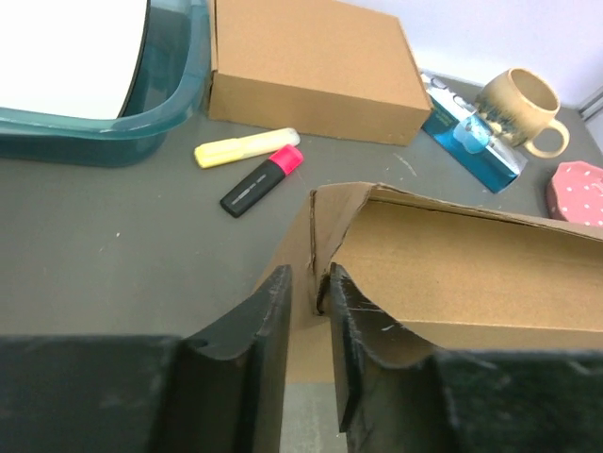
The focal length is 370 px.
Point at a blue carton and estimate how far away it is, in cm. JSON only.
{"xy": [455, 126], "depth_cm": 49.4}
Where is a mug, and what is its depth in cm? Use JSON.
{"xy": [518, 104], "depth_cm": 47.4}
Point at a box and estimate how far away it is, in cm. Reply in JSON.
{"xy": [325, 68], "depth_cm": 41.1}
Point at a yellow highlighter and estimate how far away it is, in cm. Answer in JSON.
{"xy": [231, 150], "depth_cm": 37.4}
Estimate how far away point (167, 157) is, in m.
0.36
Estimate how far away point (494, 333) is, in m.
0.16
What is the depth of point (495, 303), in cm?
16.7
